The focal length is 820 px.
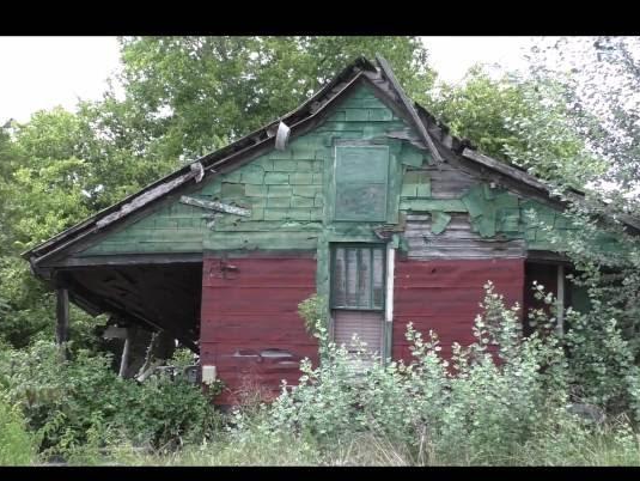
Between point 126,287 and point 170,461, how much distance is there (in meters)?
5.71

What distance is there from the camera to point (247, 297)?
37.1ft

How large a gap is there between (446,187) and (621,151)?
2.89 meters

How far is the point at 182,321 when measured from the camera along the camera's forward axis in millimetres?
15246

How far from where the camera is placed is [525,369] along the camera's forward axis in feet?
25.8

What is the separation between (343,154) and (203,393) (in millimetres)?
3729

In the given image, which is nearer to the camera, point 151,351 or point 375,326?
point 375,326

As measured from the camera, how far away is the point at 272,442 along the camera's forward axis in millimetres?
7818

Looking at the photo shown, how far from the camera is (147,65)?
26.9m

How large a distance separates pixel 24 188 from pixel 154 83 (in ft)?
21.4

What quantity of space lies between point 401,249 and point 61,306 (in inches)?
201

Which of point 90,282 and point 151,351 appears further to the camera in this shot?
point 151,351

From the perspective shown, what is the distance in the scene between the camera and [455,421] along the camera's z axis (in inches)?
302

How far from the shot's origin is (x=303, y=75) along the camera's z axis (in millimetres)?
25536

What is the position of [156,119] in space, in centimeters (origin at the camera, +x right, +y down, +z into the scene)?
(-568, -421, 2854)

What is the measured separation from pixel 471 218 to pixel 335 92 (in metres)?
2.50

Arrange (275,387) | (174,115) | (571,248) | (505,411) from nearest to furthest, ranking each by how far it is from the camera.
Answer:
1. (505,411)
2. (571,248)
3. (275,387)
4. (174,115)

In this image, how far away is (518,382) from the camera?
7.86 metres

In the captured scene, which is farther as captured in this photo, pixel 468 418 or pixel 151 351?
pixel 151 351

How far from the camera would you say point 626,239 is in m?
8.68

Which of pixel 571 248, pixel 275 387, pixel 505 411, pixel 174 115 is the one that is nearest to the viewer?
pixel 505 411

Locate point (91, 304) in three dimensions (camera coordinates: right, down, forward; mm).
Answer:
(-3909, 1095, 14035)

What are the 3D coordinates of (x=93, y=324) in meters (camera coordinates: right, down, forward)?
(-5.59, 2.09, 20.28)
